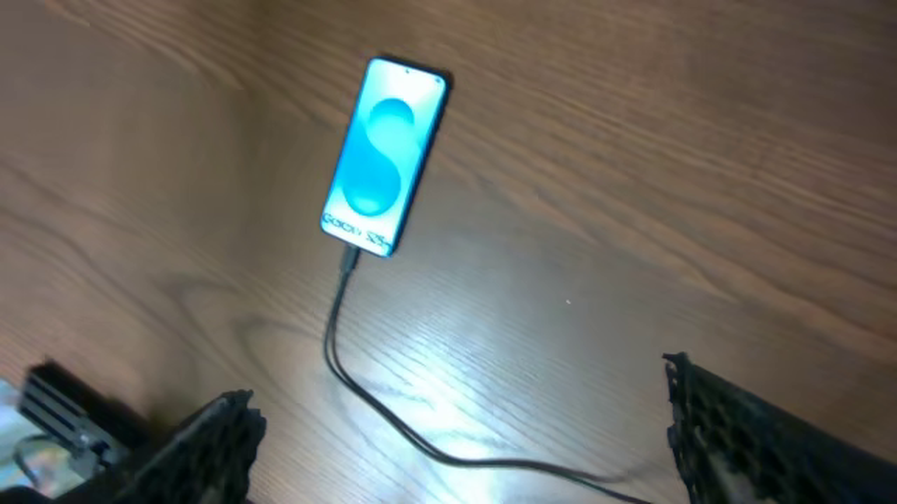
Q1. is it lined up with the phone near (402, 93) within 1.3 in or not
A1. no

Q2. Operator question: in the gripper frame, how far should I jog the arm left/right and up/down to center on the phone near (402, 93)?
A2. 3.6 cm to the left; 3.4 cm up

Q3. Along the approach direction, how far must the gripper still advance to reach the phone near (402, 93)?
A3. 31.5 cm

